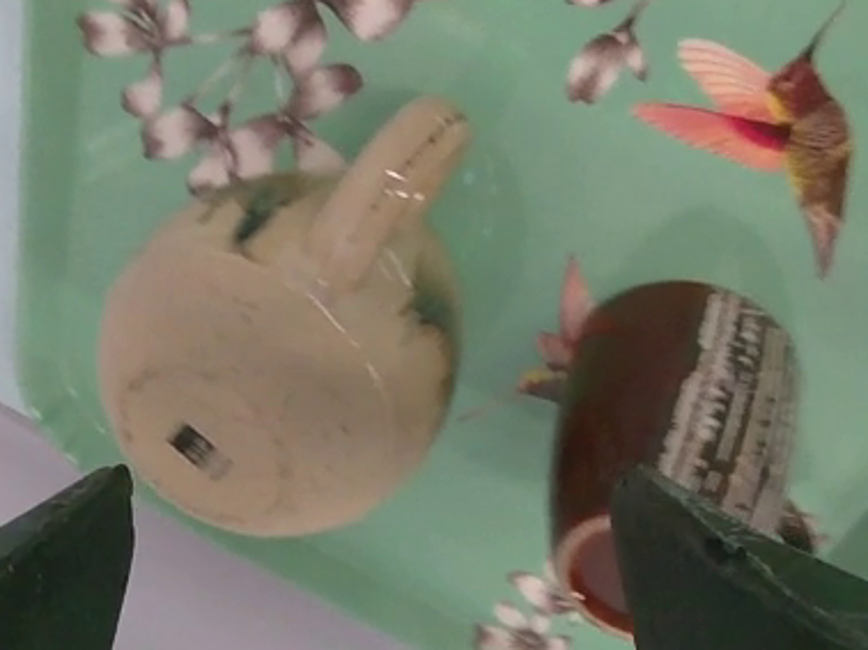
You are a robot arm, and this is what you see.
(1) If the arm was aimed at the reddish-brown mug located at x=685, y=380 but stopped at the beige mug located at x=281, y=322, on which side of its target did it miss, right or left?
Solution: Left.
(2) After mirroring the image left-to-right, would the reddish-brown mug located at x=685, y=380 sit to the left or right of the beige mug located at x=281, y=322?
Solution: Left.
